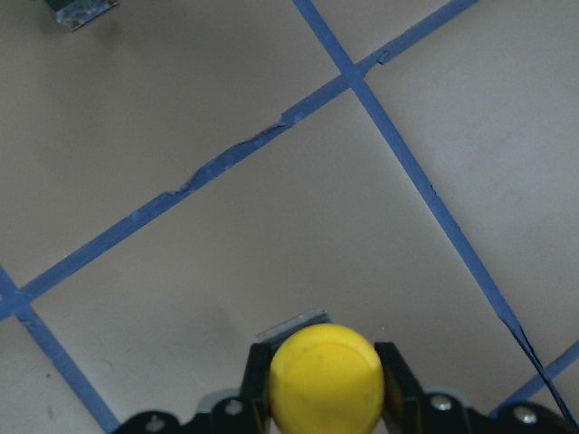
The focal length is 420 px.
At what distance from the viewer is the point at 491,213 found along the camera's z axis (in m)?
0.276

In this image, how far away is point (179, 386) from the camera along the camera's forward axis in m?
0.253

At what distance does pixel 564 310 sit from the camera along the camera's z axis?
0.283 meters

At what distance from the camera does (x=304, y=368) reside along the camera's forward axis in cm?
14.0

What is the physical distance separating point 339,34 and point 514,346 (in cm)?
23.3

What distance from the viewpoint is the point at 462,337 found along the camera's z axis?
0.903 feet

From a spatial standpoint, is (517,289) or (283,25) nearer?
(283,25)

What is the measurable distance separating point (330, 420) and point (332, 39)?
0.710 ft

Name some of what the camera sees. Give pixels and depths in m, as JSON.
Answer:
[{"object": "yellow cap", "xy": [326, 382], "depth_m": 0.139}]

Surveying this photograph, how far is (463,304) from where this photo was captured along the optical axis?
275mm

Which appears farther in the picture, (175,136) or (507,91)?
(507,91)

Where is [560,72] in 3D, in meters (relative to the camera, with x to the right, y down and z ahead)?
(0.181, -0.097, 0.281)

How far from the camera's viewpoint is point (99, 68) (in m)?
0.244

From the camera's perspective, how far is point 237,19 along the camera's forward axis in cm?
25.4

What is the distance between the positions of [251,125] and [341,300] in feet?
0.401

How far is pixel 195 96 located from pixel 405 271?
17.0cm

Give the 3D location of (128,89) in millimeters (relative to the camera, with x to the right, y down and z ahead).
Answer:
(-95, -75, 247)
